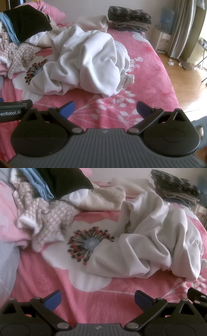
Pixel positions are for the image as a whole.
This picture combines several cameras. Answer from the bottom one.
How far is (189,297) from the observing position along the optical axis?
139 mm

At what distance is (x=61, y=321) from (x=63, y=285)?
184 mm

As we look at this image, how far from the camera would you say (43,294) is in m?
0.219

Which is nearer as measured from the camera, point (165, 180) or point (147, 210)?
point (147, 210)

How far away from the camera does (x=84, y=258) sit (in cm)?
28.8

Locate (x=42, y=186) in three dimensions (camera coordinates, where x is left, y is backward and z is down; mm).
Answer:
(161, -252, -183)

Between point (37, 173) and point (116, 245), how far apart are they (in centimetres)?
31.1

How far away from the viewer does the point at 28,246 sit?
12.09 inches

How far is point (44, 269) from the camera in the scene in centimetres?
26.0

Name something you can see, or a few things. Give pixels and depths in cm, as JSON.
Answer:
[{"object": "houndstooth knit", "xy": [46, 219], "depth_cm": 26.4}]

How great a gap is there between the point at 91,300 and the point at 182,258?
0.676 ft

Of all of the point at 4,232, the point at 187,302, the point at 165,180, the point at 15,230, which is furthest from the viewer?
the point at 165,180

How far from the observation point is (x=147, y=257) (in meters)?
0.215

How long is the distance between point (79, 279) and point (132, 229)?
0.180m

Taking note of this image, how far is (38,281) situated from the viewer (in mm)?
240

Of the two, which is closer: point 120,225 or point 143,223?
point 143,223

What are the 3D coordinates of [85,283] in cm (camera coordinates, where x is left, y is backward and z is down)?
(3.9, -24.2, 6.7)

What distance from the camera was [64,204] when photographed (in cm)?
29.8
